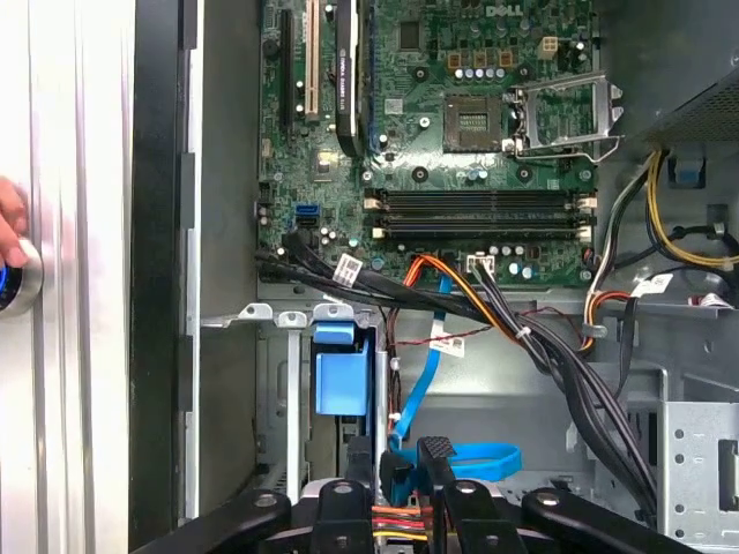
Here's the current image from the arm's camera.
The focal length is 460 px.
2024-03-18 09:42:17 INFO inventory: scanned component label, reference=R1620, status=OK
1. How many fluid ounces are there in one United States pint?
16 fluid ounces
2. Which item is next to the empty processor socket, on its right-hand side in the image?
An open metal retention bracket is next to the socket.
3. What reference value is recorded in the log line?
R1620
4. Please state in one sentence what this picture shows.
The picture shows the inside of an open desktop computer case, viewed from above, with a robotic gripper at the lower edge.
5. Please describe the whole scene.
An open computer case contains a green motherboard in its upper part, with bundles of black and multicoloured cables and a blue flat cable running below it. A dark gripper reaches in from the bottom edge of the view. At the far left, part of a person's hand holds a round object near a light, ridged surface.
6. How far off is the green circuit board seen at 461,68 from whoever took this picture? Roughly is fine.
33 centimetres
